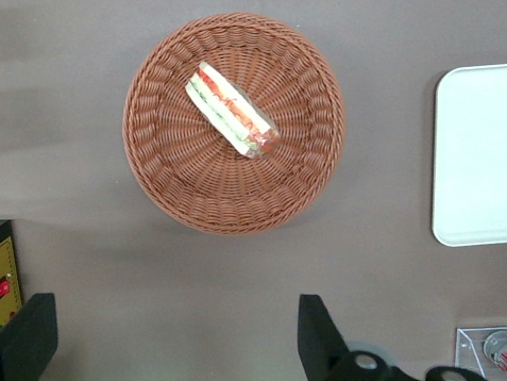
the basket measured width ... 29 centimeters
camera depth of the basket ... 60 centimeters
measured distance the basket at [216, 189] to the tray at [490, 178] ... 41 centimeters
